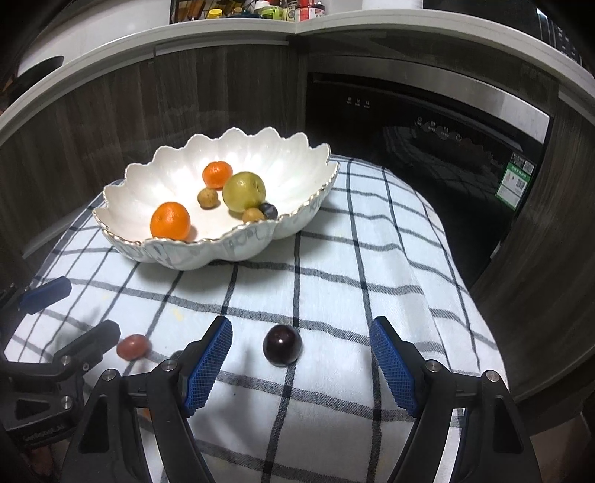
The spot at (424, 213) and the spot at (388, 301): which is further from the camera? The spot at (424, 213) is the farther one.
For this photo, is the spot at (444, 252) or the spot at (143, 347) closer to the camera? The spot at (143, 347) is closer.
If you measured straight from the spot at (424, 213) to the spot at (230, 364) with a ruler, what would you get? 11.3 inches
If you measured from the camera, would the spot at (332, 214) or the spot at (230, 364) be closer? Going with the spot at (230, 364).
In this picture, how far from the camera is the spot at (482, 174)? The spot at (482, 174) sits about 10.7 inches away.
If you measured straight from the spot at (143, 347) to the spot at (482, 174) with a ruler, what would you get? About 19.1 inches.
